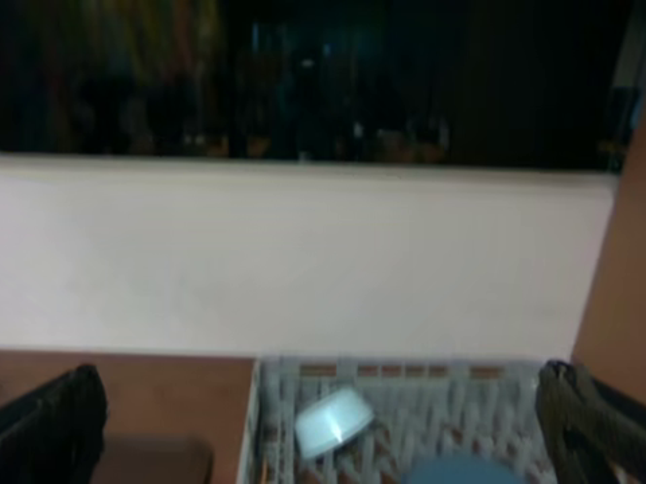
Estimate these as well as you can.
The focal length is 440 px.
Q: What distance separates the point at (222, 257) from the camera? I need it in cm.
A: I'd say 79.6 cm.
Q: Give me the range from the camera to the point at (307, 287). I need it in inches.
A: Approximately 32.4 in.
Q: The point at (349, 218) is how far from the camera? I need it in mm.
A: The camera is 778 mm from the point at (349, 218).
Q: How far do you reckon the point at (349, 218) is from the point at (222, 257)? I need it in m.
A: I get 0.241 m.
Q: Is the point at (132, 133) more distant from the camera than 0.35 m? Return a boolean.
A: True
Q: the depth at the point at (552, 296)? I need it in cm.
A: Close to 84.5 cm.
